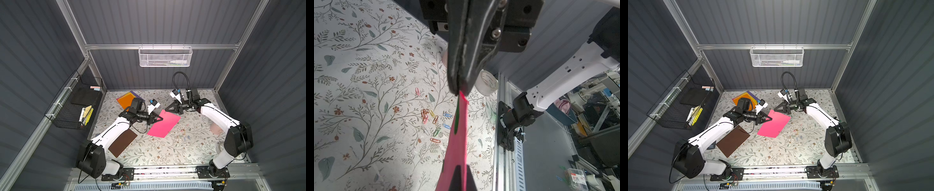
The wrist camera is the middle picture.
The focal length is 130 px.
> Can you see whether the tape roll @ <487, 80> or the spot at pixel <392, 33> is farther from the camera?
tape roll @ <487, 80>
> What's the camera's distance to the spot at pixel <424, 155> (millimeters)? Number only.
304
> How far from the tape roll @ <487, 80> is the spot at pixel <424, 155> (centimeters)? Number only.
38.7
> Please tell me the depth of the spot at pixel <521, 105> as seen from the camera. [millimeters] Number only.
454
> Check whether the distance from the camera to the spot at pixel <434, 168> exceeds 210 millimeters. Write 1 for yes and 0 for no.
1
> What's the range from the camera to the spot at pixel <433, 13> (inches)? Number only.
4.7
